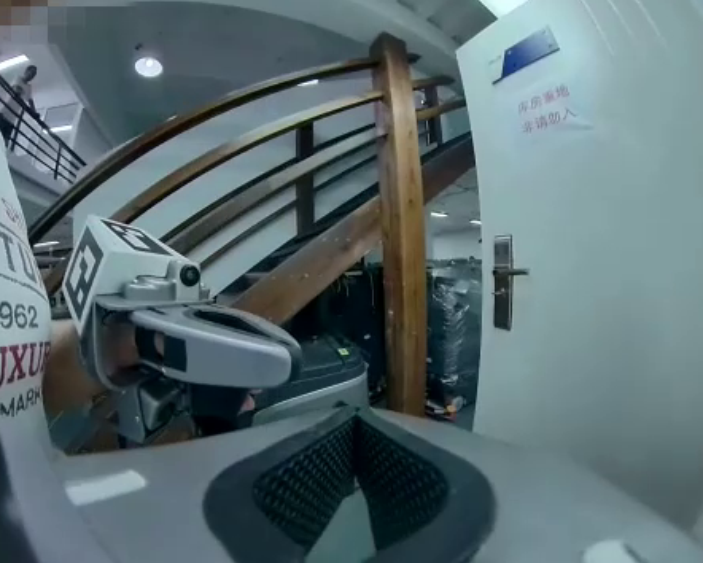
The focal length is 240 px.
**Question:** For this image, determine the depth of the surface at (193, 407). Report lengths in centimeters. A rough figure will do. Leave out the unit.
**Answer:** 16

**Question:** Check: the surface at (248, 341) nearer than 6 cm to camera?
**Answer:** No

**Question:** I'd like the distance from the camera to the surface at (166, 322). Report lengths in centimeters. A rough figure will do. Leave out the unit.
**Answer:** 12

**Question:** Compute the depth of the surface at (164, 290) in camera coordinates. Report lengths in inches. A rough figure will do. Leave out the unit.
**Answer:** 6

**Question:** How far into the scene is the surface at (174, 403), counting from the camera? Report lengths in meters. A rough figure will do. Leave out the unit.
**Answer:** 0.15

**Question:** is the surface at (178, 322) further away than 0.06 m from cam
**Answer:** Yes

